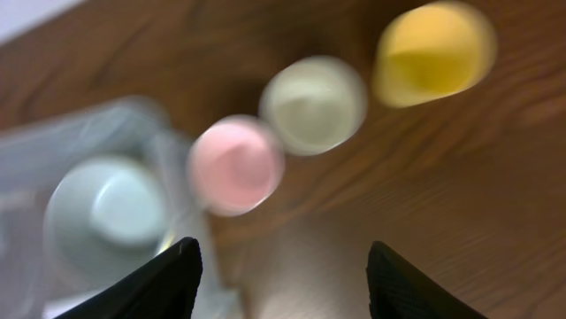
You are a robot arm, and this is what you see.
> Would the yellow cup be right of centre in a horizontally flipped copy of this image?
no
> If you were moving the yellow cup instead, would you move it left or right, as the camera sees it, to put it dead centre?
left
> To set a cup down as far from the white bowl at (107, 224) as possible, which side of the image should it go on, left or right?
right
> Is the right half of the image free of the white bowl at (107, 224)?
yes
